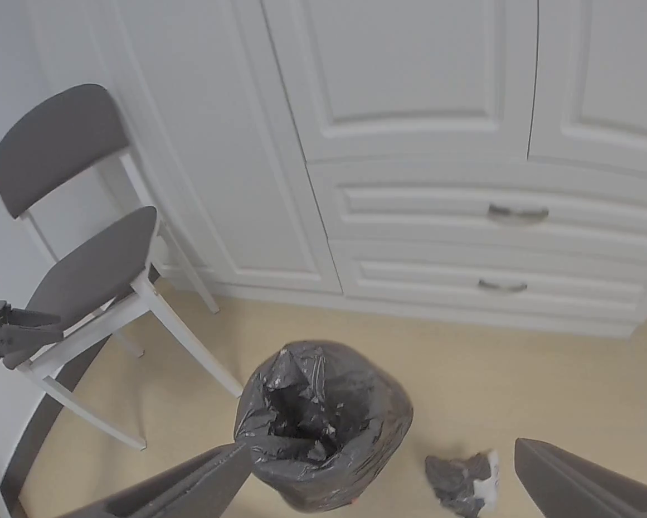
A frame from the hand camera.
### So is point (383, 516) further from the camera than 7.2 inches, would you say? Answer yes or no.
Yes.

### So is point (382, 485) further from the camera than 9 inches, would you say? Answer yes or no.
Yes.

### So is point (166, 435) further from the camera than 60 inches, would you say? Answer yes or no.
No.

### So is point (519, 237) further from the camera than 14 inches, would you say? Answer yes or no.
Yes.

